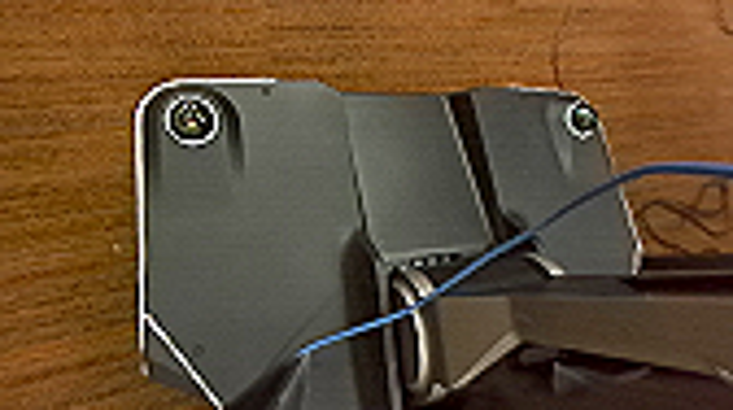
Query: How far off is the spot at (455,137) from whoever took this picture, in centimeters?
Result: 55.7
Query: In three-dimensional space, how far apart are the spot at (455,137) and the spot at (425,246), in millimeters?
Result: 174
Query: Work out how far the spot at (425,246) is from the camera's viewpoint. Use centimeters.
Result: 47.8
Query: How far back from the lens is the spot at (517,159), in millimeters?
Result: 537
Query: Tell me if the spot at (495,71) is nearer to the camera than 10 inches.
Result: No.
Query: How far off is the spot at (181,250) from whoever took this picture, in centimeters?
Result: 38.0
